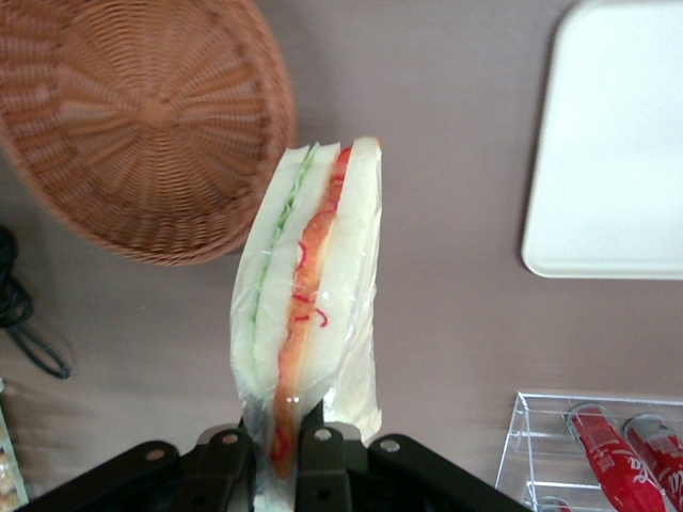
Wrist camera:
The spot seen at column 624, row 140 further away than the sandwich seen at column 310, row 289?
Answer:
yes
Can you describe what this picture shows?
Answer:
A black gripper holds a plastic-wrapped sandwich above a grayish surface, with a woven basket, a white tray, a black cable and a clear container of red cans around it.
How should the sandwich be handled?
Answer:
Hold it gently by the wrapped end so the soft bread and filling don't get squashed.
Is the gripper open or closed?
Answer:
The gripper is mostly closed, with its fingers around the lower end of the wrapped item.
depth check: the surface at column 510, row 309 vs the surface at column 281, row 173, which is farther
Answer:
the surface at column 510, row 309
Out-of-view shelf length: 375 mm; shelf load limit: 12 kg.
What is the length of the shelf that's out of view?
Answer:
375 mm
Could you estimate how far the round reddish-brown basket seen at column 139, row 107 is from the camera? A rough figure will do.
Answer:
16 inches
